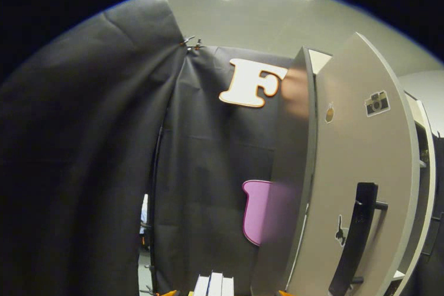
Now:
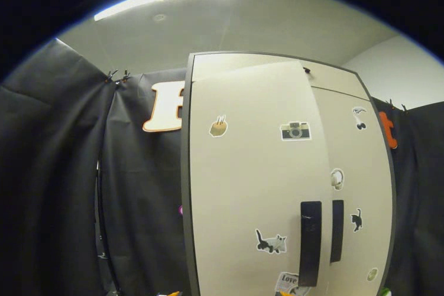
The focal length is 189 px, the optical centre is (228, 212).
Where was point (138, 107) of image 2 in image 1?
[213, 76]
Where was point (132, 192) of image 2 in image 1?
[195, 159]
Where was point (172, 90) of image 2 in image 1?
[252, 68]
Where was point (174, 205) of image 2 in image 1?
[236, 179]
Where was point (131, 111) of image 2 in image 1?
[203, 79]
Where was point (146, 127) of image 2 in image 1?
[222, 97]
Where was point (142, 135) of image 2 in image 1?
[215, 104]
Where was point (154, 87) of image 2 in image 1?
[232, 61]
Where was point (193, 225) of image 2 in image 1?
[308, 203]
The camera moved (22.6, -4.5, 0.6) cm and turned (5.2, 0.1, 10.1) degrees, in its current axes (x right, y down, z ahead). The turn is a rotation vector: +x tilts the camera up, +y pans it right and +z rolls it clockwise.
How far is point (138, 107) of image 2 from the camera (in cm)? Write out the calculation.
Match in image 1: (213, 76)
Lens distortion: too large to triangulate
Depth ≈ 64.4 cm
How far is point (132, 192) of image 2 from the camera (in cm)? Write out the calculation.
Match in image 1: (195, 159)
Lens distortion: too large to triangulate
Depth ≈ 67.8 cm
